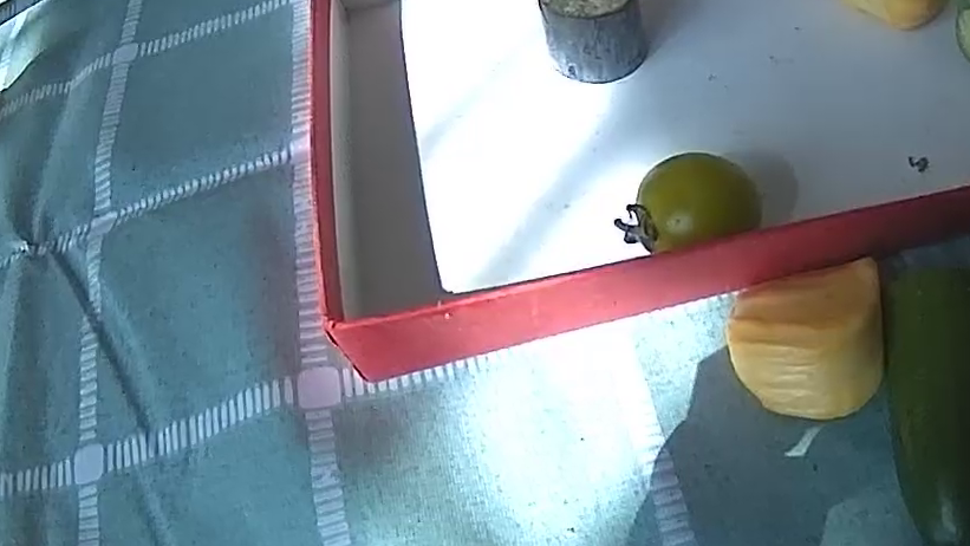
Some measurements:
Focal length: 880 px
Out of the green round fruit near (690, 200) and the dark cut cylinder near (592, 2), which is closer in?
Should be the green round fruit.
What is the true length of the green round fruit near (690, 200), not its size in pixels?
around 3.8 centimeters
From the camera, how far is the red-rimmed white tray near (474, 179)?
About 28.5 centimeters from the camera.
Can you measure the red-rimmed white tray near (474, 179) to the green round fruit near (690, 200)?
I get 8.4 centimeters.
